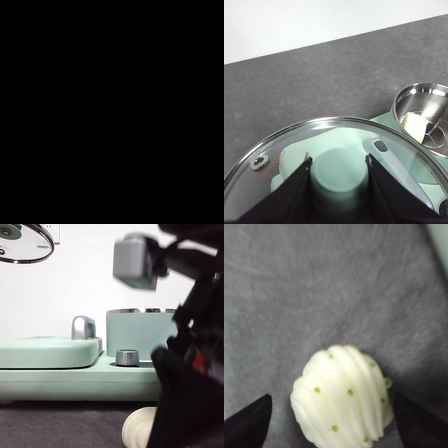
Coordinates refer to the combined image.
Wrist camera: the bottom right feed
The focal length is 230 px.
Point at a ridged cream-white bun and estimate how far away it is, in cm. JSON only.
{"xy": [341, 398], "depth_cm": 11.0}
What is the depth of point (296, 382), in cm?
12.5
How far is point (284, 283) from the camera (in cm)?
14.5
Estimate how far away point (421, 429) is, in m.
0.09
